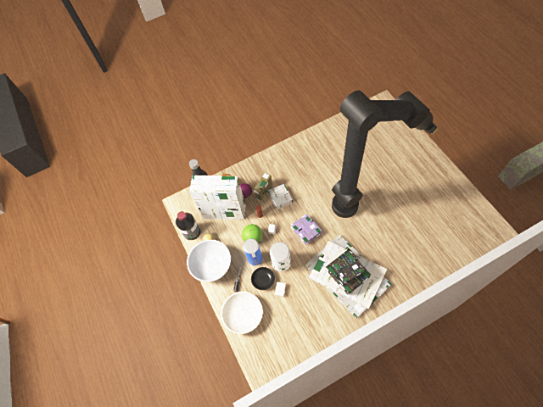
<question>Of the box located at (280, 196) and pixel (147, 259), is the latter farther from the camera? True or false?</question>
<answer>true</answer>
<question>How much further from the lens than the bowl located at (242, 312) is pixel (331, 107) (metres)?</question>
<answer>1.47</answer>
<question>Pixel (382, 125): more than 0.9m from the lens or not? True or false?</question>
<answer>true</answer>
<question>Taking pixel (353, 101) as the reference, how far behind it is pixel (223, 400) in depth (metres)?</question>
<answer>1.04</answer>
<question>What's the distance to pixel (200, 263) from the camera position (metres)?</question>
<answer>1.51</answer>
<question>distance from the box located at (280, 196) to the bowl located at (242, 312) (metres)?</question>
<answer>0.45</answer>
